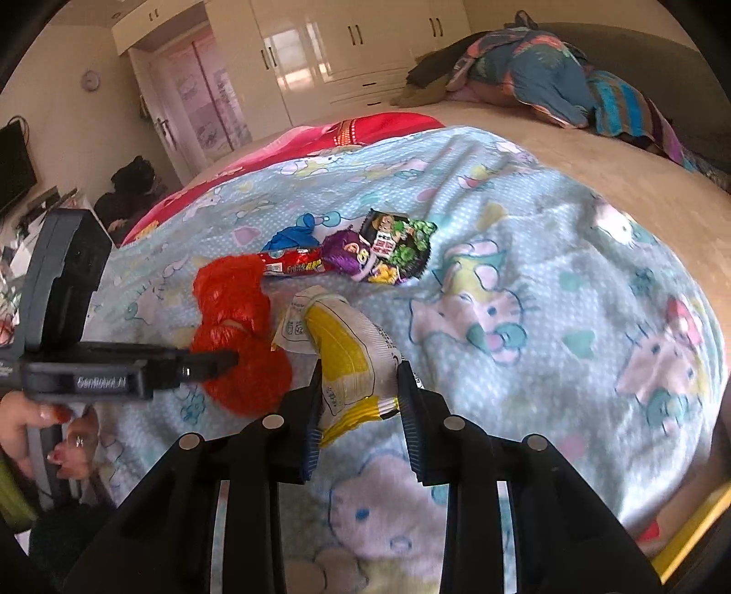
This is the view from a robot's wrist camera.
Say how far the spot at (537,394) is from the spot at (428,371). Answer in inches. I'd say 2.6 inches.
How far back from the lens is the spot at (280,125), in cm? About 217.2 centimetres from the camera.
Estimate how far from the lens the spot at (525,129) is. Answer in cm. I'd say 59.0 centimetres.
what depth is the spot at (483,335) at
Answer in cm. I'd estimate 16.2 centimetres.
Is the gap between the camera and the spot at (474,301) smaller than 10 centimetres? No
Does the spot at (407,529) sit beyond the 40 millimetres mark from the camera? Yes
